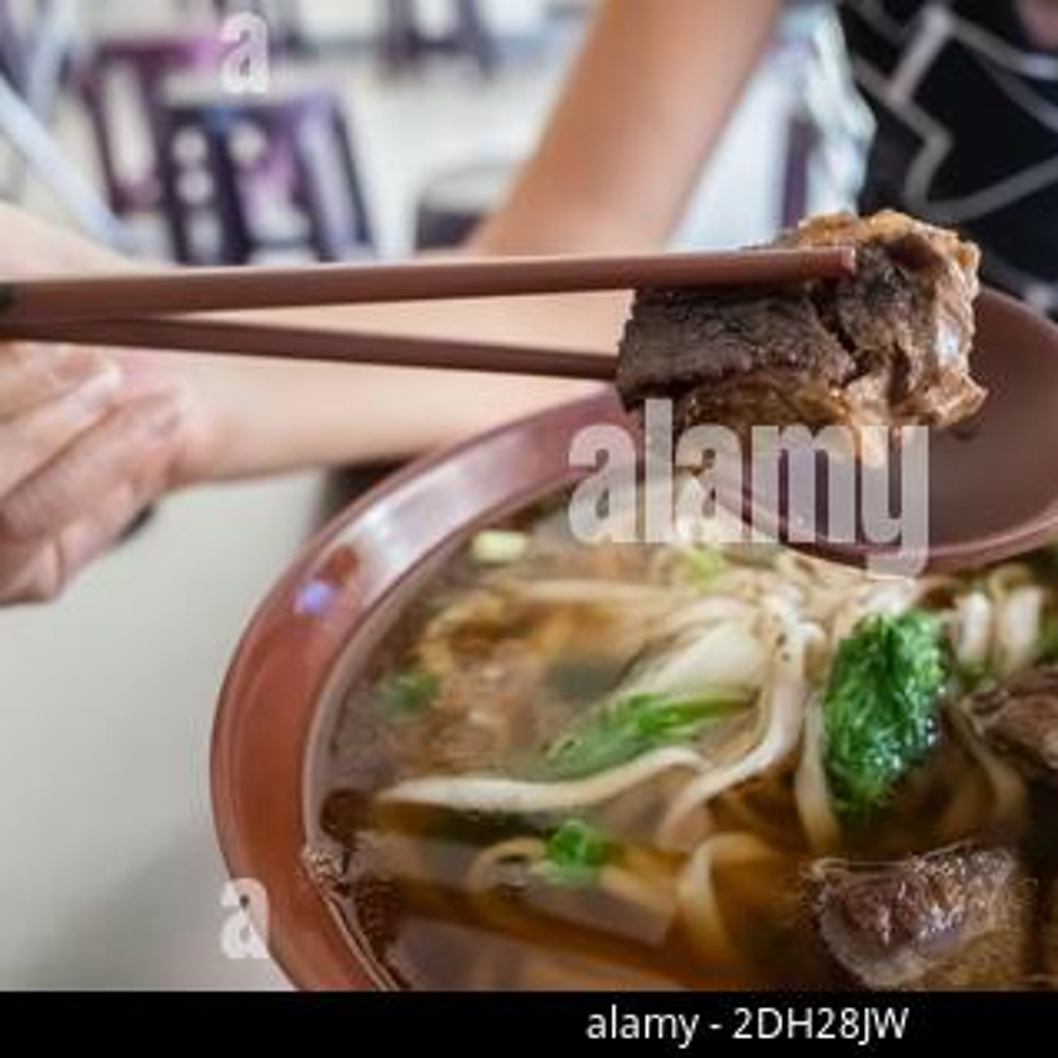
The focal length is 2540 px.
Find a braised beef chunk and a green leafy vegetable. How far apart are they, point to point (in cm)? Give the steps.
Braised beef chunk: pixel (820, 337), depth ≈ 34.6 cm
Green leafy vegetable: pixel (883, 706), depth ≈ 39.3 cm
Difference in the image plane ≈ 5.5 cm
Depth difference = 39.3 − 34.6 = 4.7 cm
Straight-line distance = √(difference in the image plane² + depth difference²) = √(5.5² + 4.7²) = 7.2 cm
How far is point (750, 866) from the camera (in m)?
0.376
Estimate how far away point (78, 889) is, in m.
0.399
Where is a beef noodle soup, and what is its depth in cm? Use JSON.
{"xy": [886, 776], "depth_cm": 38.5}
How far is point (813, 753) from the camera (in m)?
0.392
